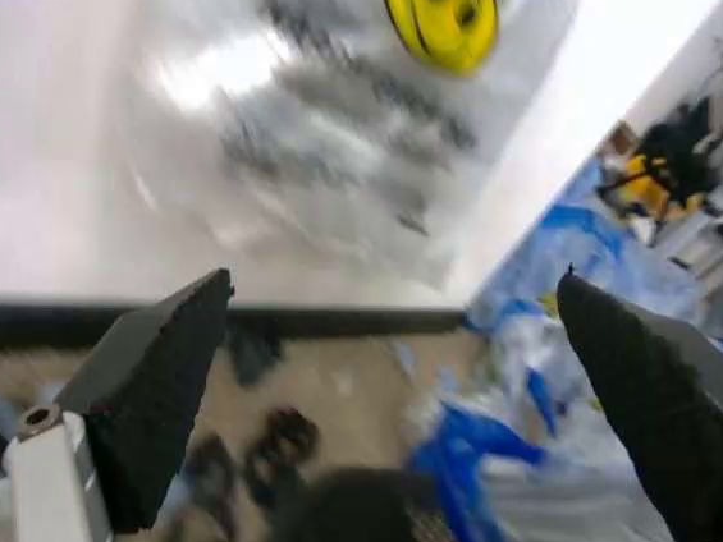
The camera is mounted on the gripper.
More than 100 cm between the camera and the point at [663, 8]?
A) No
B) Yes
A
Tell me how far into the scene the point at [119, 253] sits, measured from the camera.
A) 35.5 cm
B) 121.0 cm
C) 65.5 cm
A
Compared with the point at [474, 21], is the point at [338, 294] farther from the camera?
A) No
B) Yes
B
